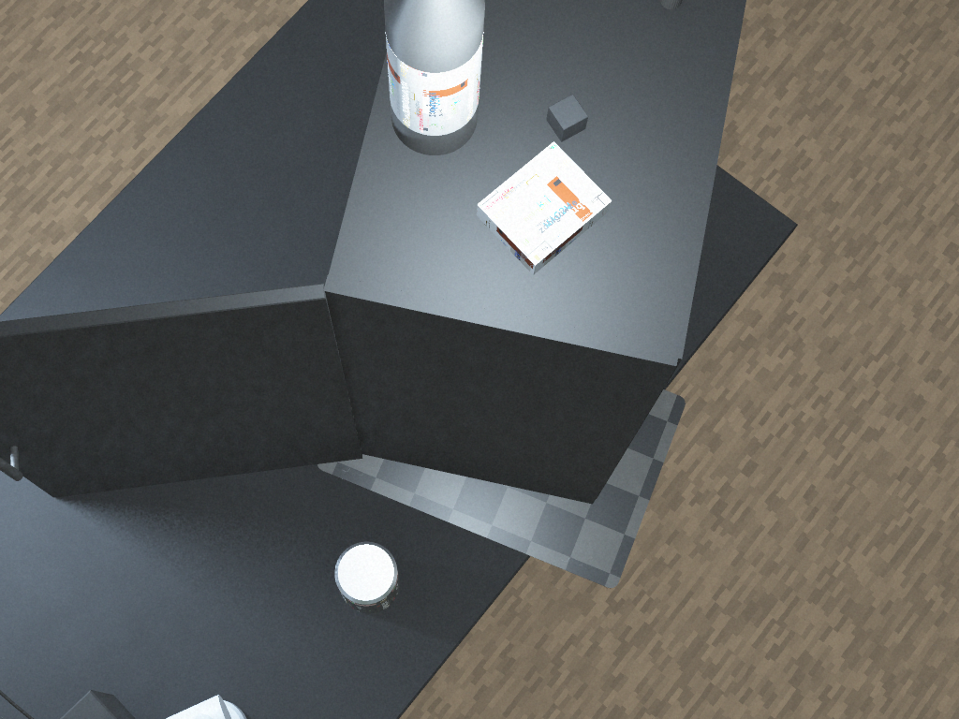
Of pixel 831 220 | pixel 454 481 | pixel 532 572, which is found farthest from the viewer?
pixel 831 220

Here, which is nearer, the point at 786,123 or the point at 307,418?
the point at 307,418

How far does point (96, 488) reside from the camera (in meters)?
1.73

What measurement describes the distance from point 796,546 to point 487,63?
1703 millimetres

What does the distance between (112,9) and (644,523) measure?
157.0cm

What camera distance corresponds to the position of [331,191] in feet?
6.17

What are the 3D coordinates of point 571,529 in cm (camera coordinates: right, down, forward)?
(11.7, 21.6, 176.0)

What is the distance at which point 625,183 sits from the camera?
3.951 ft

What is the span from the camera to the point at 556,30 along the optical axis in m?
1.24

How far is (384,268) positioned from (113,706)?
73.9 cm

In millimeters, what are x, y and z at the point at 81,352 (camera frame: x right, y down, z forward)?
(-349, -6, 1214)

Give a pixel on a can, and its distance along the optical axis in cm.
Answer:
(367, 577), 162.7 cm

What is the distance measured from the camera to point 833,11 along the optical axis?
9.939 ft

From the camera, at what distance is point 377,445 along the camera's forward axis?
170.7 cm

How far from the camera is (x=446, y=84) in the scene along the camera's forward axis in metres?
1.08

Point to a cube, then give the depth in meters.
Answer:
[567, 118], 1.192 meters

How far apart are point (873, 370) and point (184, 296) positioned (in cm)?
153.6

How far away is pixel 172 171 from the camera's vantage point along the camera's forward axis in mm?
1882

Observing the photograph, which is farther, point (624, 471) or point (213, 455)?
point (624, 471)
